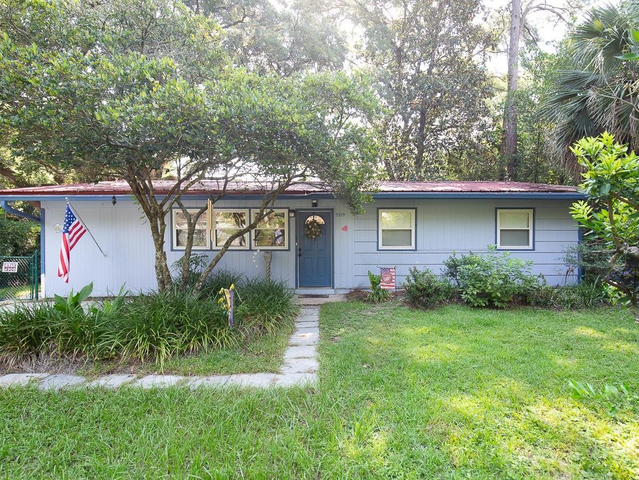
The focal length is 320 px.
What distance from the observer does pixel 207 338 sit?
13.8 feet

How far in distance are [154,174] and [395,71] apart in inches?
420

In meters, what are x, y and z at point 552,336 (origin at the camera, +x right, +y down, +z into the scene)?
(3.36, 1.39, 4.50)

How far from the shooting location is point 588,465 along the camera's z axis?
2.02 meters

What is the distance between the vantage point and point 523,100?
1150 cm

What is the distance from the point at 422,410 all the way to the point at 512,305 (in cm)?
476

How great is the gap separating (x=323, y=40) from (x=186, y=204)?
10.3 m

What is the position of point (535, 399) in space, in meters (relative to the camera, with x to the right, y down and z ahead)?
(1.91, 1.40, 2.76)

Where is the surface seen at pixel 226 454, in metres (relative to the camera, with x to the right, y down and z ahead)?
(-0.63, 1.45, 2.18)

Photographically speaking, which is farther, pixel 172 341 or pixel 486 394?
pixel 172 341

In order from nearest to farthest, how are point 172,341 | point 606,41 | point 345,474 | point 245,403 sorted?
point 345,474 → point 245,403 → point 172,341 → point 606,41

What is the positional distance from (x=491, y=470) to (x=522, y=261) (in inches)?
239

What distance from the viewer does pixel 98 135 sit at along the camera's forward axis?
157 inches

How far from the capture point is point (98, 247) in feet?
25.9

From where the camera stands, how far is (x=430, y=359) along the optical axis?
3.69m

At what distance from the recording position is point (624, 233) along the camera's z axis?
6.14 feet

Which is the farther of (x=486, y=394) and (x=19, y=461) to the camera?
(x=486, y=394)

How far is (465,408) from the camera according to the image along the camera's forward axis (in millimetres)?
2643

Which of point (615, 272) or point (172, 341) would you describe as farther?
point (172, 341)

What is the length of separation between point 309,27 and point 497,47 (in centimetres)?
829

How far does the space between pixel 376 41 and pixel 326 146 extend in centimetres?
1220

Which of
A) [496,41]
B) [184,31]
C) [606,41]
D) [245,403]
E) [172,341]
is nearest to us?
[245,403]

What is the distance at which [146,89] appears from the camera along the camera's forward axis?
3.90 m
